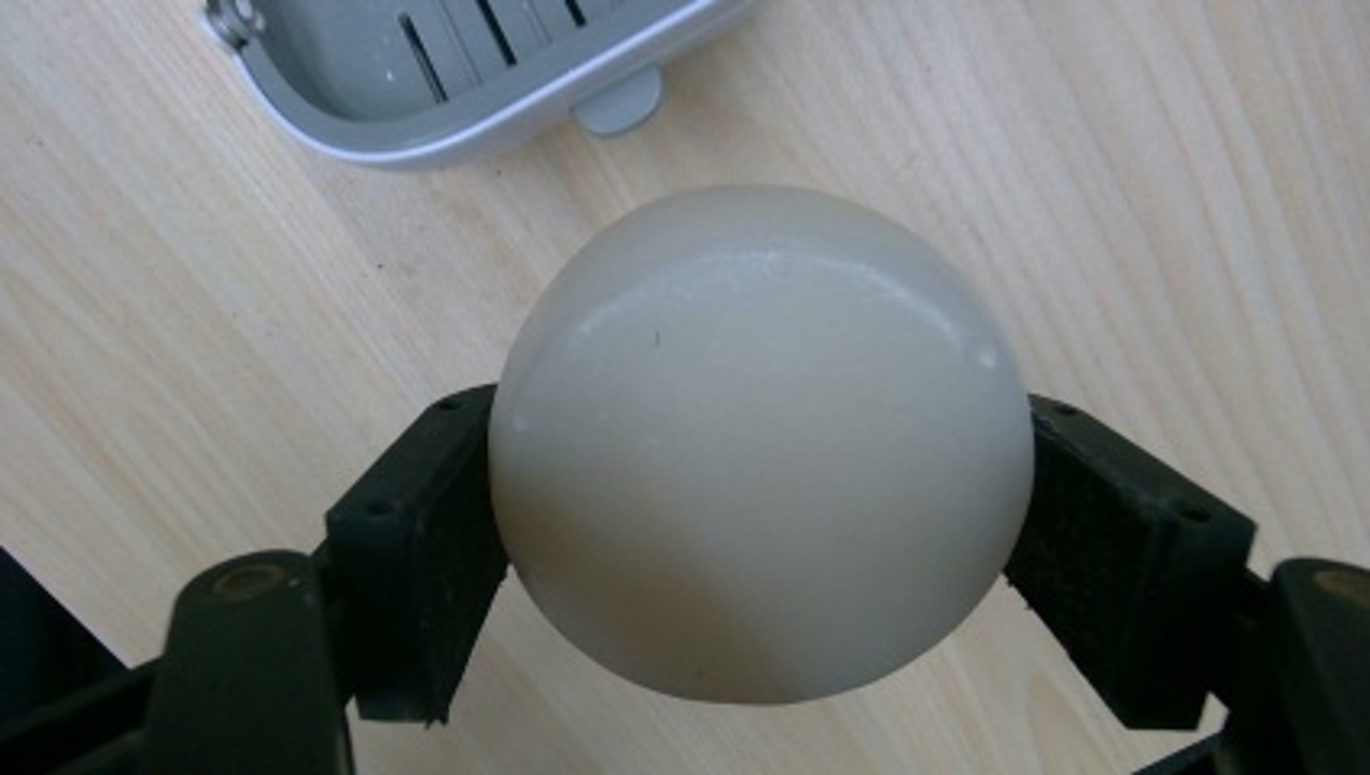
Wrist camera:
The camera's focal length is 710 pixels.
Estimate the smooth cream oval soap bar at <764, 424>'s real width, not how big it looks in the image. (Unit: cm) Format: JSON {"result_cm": 6.0}
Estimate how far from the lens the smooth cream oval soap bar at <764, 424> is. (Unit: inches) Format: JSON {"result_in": 2.8}
